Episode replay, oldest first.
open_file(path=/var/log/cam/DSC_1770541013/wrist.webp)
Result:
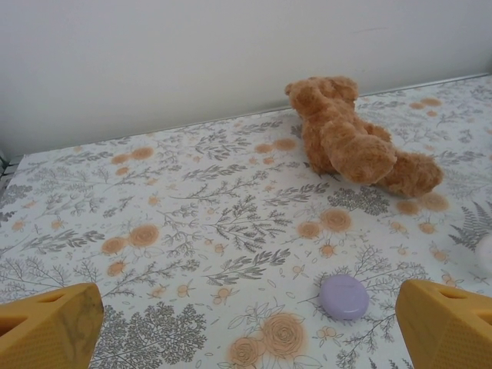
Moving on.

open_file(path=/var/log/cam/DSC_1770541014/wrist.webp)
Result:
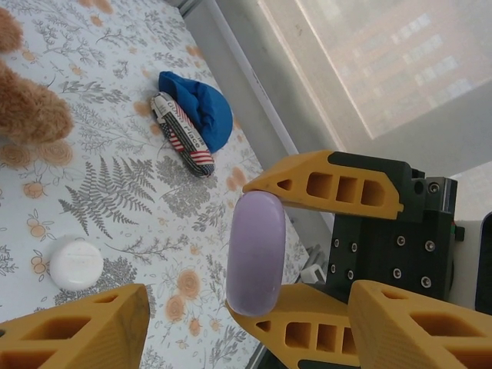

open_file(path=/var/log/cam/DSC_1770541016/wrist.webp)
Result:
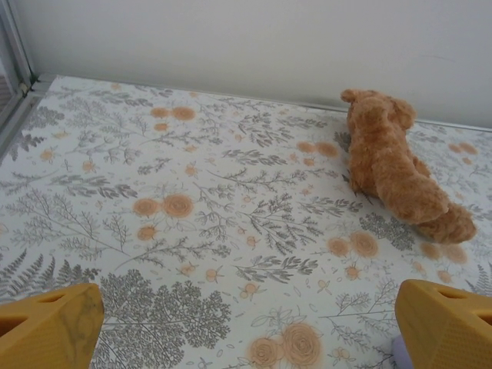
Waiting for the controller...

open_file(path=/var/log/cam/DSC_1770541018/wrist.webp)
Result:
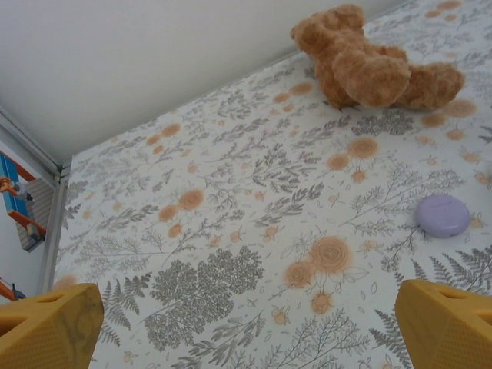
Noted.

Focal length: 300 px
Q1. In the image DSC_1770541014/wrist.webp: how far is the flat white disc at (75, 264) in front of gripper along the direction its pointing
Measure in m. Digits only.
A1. 0.159

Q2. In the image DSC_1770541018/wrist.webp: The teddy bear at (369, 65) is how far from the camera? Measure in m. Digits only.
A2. 0.378

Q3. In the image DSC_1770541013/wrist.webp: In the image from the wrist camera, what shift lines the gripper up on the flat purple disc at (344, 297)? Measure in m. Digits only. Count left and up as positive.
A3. (-0.101, -0.166)

